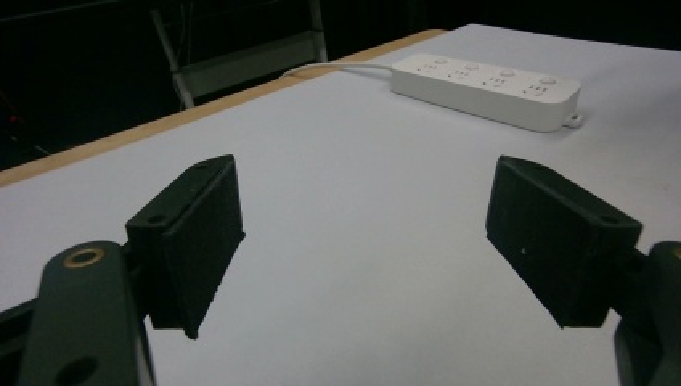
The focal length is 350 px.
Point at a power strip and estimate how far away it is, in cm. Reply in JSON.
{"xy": [526, 100], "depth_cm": 33.1}
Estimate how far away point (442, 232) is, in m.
0.249
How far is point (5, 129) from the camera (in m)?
1.514
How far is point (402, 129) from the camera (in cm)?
37.4
